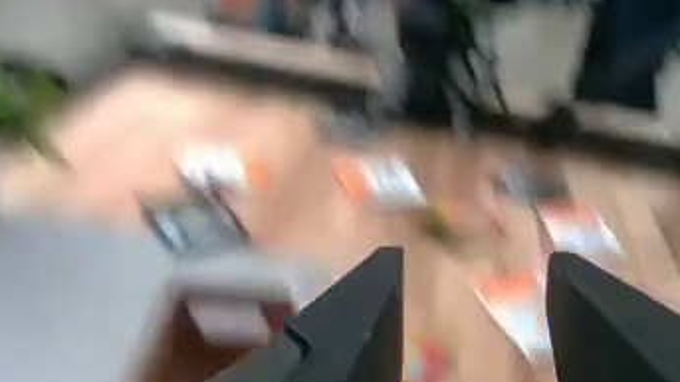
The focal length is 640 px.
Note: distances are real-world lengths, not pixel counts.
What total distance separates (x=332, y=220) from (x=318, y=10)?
4.809 ft

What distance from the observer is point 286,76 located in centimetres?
82.5

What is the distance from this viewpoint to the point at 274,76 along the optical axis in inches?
32.59

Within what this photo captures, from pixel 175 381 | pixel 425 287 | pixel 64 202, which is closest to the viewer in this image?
pixel 175 381

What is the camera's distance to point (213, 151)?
65.9 centimetres

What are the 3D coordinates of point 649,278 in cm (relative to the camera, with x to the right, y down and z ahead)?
(27.9, 7.9, 54.9)

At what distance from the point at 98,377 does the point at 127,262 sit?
0.365 feet

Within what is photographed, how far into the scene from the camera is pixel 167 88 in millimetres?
787

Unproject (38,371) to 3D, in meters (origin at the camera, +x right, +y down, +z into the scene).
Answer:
(-0.171, 0.104, 0.399)

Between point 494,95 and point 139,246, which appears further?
point 494,95

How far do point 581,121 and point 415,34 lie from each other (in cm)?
25.5

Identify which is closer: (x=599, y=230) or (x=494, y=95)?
(x=599, y=230)

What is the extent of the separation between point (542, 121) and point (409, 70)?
0.594ft

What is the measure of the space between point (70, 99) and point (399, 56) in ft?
1.20

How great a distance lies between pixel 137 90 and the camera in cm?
76.9

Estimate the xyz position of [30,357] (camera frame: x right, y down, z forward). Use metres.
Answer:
(-0.179, 0.097, 0.407)

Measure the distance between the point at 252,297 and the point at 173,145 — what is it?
1.057 ft

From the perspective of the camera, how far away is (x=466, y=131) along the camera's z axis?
0.79 meters

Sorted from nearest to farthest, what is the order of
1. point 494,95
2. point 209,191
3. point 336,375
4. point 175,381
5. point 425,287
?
1. point 336,375
2. point 175,381
3. point 425,287
4. point 209,191
5. point 494,95

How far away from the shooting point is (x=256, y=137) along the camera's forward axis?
0.70 metres

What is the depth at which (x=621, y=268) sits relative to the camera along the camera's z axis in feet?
1.84

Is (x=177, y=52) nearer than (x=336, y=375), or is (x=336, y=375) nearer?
(x=336, y=375)

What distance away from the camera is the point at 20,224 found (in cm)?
51.9
